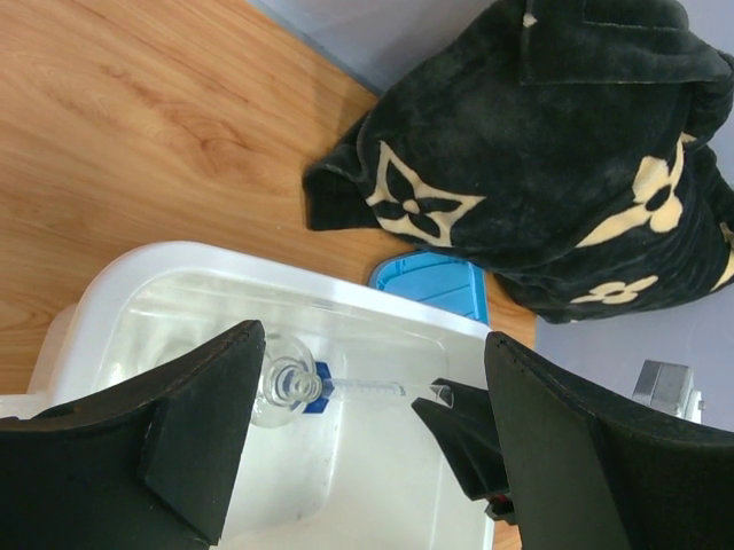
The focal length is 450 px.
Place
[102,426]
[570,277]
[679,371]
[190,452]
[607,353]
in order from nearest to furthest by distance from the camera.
[102,426] → [190,452] → [679,371] → [570,277] → [607,353]

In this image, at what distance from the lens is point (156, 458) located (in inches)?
3.12

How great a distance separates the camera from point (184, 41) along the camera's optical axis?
37.8 centimetres

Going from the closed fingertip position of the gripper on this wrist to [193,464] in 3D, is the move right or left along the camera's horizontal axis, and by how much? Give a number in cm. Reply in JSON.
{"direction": "left", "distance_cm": 3.8}

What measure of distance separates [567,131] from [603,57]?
0.06 meters

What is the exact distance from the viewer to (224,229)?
0.40m

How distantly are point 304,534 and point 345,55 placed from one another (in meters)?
0.53

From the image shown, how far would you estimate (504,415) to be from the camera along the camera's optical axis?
0.407 feet

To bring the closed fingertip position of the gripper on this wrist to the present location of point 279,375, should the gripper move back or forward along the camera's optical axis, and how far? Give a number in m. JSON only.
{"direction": "forward", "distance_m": 0.206}

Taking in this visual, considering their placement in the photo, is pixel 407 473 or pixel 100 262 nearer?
pixel 100 262

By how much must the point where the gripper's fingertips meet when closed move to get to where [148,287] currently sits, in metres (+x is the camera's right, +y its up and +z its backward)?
(-0.092, 0.015, -0.033)

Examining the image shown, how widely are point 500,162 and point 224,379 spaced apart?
36.7 cm

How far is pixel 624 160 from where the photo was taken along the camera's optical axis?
0.40m

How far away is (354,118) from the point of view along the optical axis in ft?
1.71

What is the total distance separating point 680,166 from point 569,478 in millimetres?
499

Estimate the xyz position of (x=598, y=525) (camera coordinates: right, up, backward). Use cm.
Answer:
(3.7, -4.0, -7.2)

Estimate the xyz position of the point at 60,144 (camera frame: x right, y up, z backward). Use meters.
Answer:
(-0.220, 0.094, -0.310)

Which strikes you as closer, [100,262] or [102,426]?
[102,426]

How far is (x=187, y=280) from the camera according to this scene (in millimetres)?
208

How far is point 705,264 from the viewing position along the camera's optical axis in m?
0.63

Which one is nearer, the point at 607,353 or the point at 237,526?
the point at 237,526

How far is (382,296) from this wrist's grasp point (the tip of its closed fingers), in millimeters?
134

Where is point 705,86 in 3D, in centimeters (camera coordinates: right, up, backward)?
(27.5, 16.0, -36.7)

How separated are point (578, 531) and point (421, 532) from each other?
0.36 m

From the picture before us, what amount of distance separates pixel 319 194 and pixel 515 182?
0.20 metres

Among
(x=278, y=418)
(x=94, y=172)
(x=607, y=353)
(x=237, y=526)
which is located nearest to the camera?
(x=94, y=172)

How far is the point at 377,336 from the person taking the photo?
0.42 m
